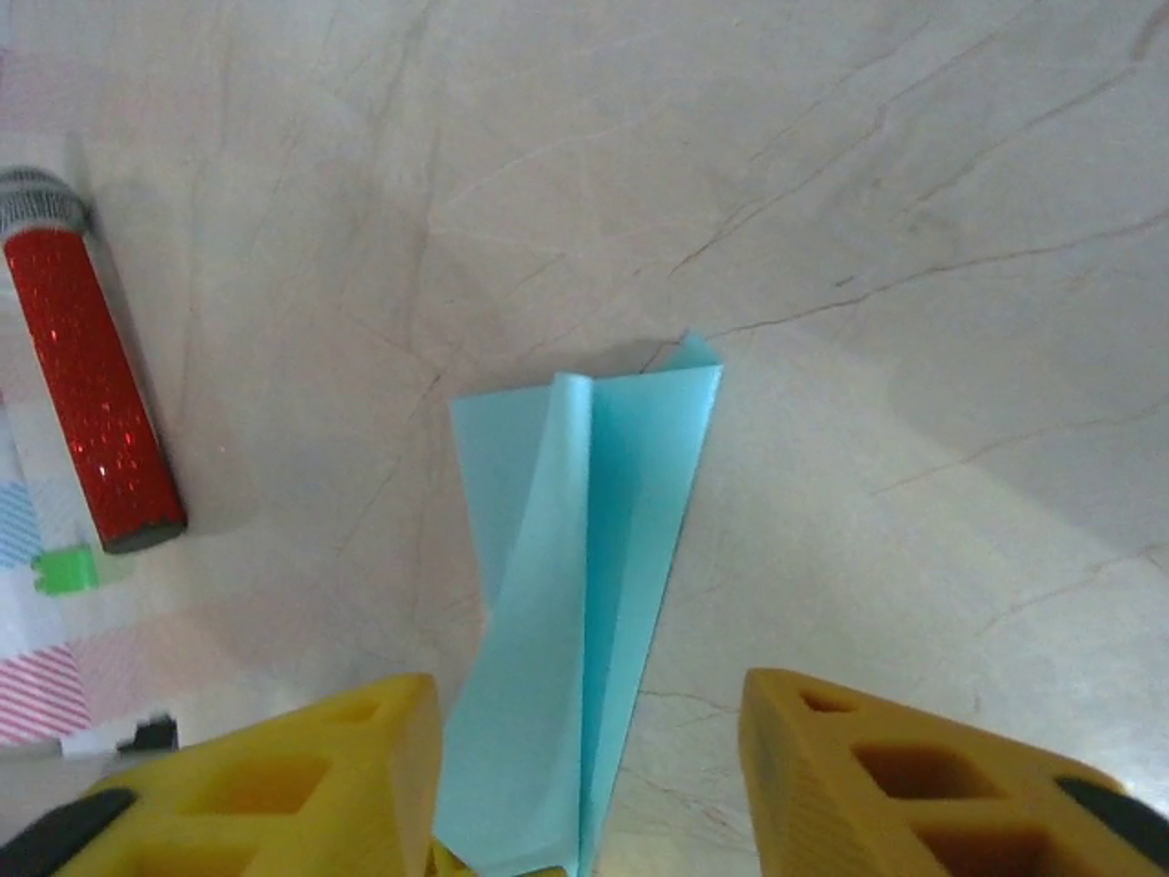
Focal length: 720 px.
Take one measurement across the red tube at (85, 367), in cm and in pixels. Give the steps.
Physical size ≈ 19.9 cm
Edges: (30, 211), (149, 545)
Size in pixels = √((149 - 30)² + (545 - 211)²) = 355 px
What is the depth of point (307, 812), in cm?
6.1
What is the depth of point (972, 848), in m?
0.058
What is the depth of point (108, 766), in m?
0.156
